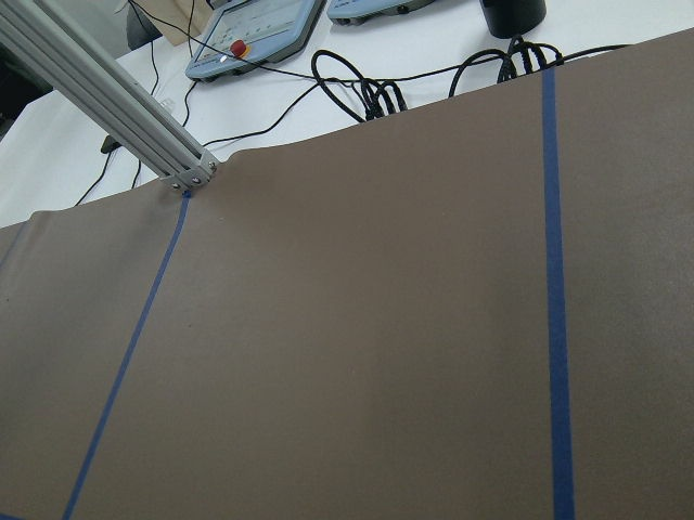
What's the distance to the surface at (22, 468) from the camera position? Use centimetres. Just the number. 48.4
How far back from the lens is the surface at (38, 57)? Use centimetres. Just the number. 45.5
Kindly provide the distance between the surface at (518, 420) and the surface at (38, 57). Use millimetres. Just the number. 499
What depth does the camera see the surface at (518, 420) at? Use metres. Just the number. 0.287
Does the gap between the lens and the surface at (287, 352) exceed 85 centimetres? No
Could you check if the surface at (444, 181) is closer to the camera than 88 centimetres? Yes
